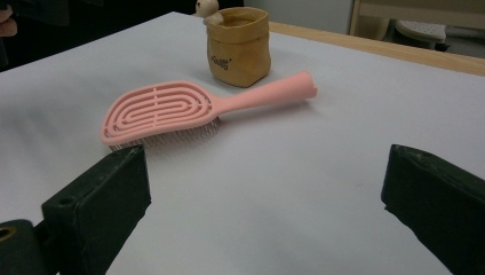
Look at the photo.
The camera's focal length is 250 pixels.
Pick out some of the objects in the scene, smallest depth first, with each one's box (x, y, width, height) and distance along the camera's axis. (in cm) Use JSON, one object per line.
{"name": "pink hairbrush", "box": [101, 71, 216, 79], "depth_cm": 23.9}
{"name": "brown sack-shaped pot", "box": [207, 7, 64, 80], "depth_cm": 28.6}

